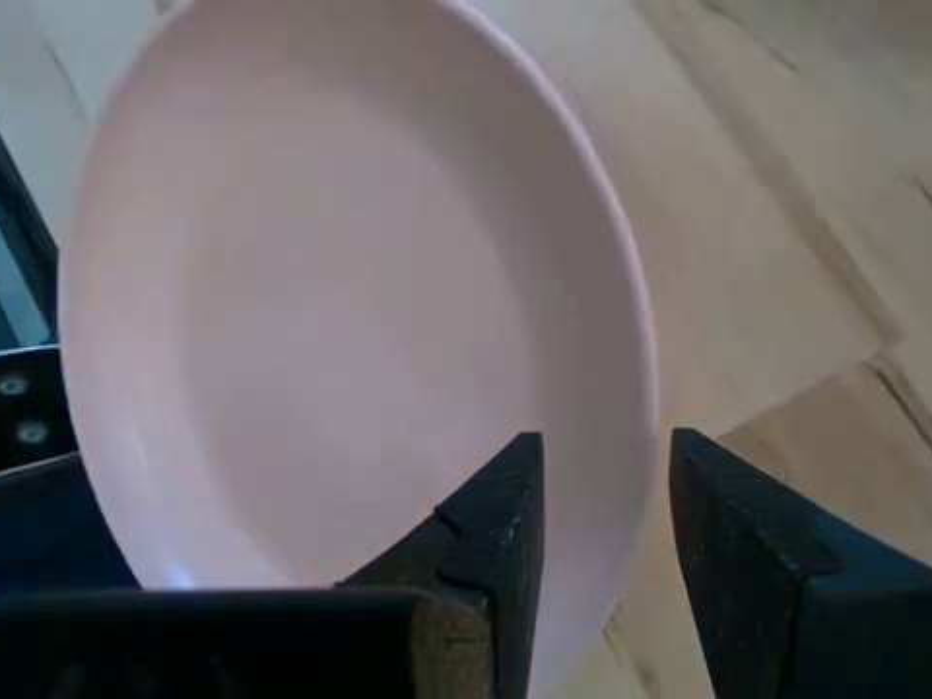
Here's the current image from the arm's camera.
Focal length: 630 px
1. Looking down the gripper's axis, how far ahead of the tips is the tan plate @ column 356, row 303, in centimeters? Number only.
7.7
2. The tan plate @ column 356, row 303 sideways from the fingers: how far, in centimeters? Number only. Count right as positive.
-6.5
